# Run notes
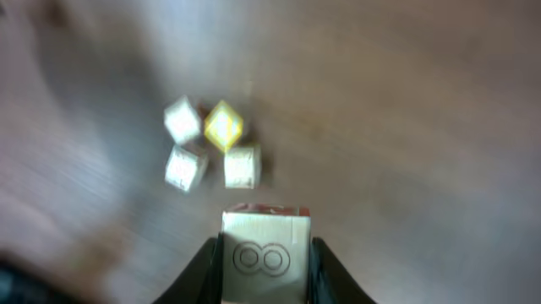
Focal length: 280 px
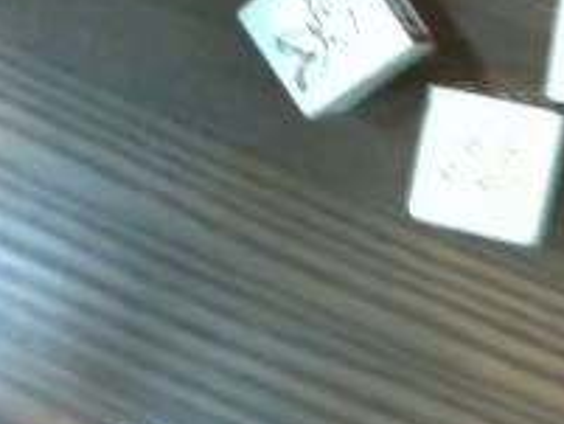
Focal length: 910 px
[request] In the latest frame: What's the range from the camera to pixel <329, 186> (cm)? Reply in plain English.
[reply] 24.1 cm.
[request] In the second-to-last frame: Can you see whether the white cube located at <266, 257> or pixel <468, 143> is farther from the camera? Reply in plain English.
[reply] pixel <468, 143>
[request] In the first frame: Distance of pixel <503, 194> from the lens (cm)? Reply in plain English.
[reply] Maybe 25.3 cm.
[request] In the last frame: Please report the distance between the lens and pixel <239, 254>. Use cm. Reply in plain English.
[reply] About 25.4 cm from the camera.
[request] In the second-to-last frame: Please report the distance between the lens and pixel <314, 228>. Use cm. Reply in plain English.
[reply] 29.6 cm from the camera.
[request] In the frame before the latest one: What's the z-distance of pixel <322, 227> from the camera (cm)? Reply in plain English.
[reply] The camera is 29.4 cm from pixel <322, 227>.
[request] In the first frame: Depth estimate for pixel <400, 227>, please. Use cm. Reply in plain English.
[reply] Its depth is about 27.8 cm.
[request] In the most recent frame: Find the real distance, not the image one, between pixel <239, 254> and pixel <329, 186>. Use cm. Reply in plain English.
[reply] Looks like 3.2 cm.
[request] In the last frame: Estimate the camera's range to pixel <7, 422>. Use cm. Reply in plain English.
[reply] Roughly 29.1 cm.
